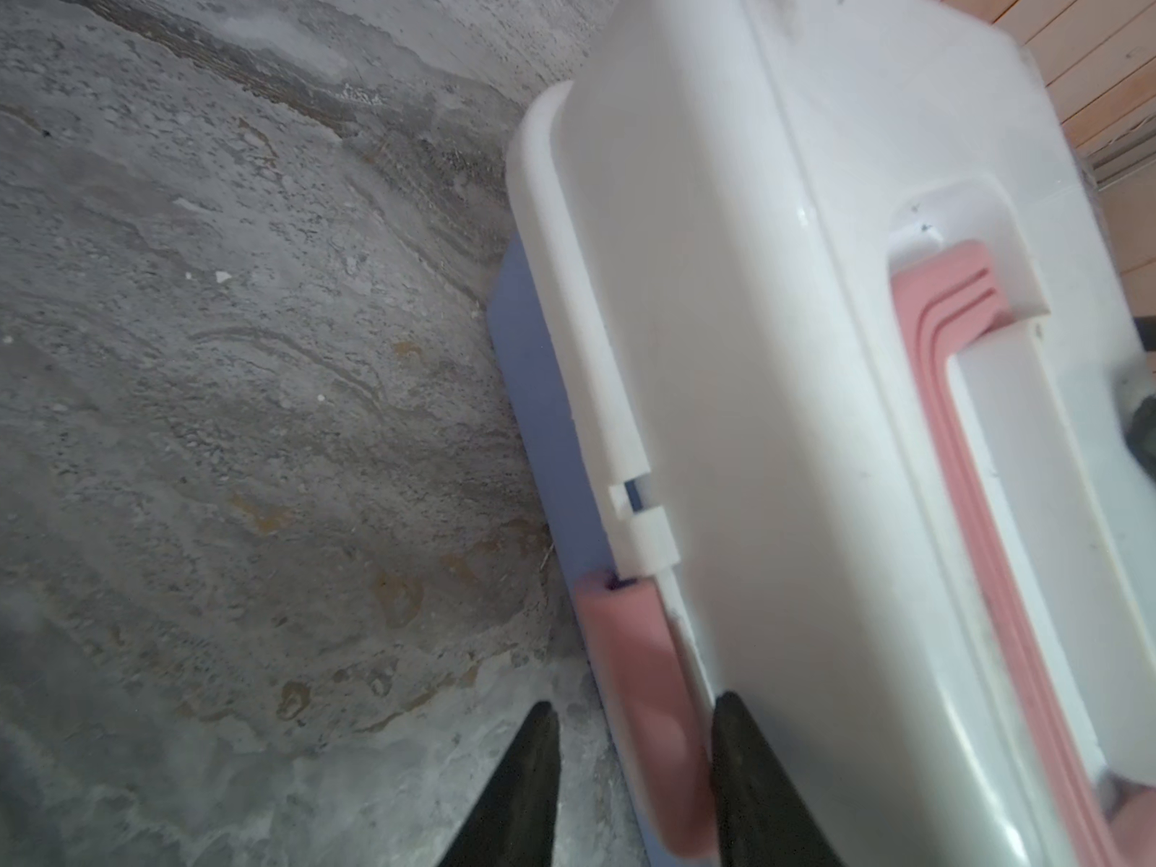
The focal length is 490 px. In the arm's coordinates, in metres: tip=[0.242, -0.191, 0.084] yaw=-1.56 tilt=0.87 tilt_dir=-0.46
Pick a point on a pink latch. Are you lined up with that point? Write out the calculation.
Pink latch: pixel (642, 699)
Going straight down, the gripper lands at: (623, 725)
Offset right in the image: about 0.003 m
Offset up in the image: about 0.004 m
Image right, in the arm's axes = (cos(yaw), sin(yaw)) = (cos(-1.56), sin(-1.56)) = (0.011, -1.000)
Image up, in the arm's axes = (-sin(yaw), cos(yaw)) = (1.000, 0.011)
Move = offset right * image right + offset up * image up = 0.003 * (0.011, -1.000) + 0.004 * (1.000, 0.011) = (0.004, -0.003) m
Target = tip + move = (0.242, -0.191) + (0.004, -0.003) = (0.246, -0.194) m
Distance to move = sqrt(0.004^2 + (-0.003)^2) = 0.005 m
Lined up (within 0.02 m)? 0.005 < 0.02, so yes
